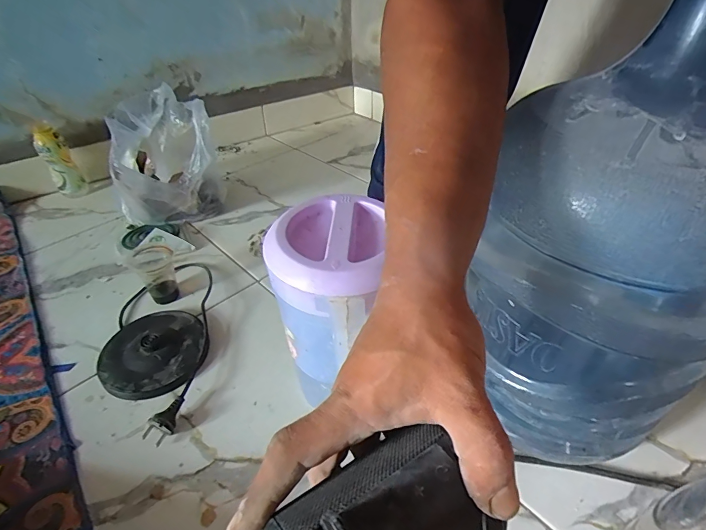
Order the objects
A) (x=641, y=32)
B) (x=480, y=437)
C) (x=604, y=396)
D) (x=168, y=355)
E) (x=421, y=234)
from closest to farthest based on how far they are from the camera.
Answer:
(x=480, y=437) → (x=421, y=234) → (x=604, y=396) → (x=168, y=355) → (x=641, y=32)

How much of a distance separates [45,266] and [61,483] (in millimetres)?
486

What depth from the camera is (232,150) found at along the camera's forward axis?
1122 mm

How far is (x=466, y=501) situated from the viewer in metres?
0.179

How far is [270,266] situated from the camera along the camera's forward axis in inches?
14.99

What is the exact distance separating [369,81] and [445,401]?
1.263m

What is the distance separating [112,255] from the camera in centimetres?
78.9

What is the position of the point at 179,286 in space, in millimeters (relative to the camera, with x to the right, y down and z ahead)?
(-307, 37, 700)

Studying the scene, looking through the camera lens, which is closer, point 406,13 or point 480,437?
point 480,437

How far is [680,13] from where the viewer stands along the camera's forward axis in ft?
0.900

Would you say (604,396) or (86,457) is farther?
(86,457)

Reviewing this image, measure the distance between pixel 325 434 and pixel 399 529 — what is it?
0.166ft

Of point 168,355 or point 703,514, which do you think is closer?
point 703,514

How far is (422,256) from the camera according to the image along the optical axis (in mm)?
211

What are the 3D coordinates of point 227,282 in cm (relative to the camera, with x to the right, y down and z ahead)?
(-22.9, 3.1, 71.8)

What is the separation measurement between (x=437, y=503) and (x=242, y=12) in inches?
44.82

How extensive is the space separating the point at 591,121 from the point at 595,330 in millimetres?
174

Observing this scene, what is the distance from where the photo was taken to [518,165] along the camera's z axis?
1.023 feet

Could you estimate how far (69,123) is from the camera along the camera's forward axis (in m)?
0.940

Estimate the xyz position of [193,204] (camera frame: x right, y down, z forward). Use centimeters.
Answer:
(-33.0, -12.6, 82.1)

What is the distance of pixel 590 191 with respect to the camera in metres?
0.269

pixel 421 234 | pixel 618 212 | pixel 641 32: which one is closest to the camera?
pixel 421 234

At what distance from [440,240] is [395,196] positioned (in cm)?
3.9
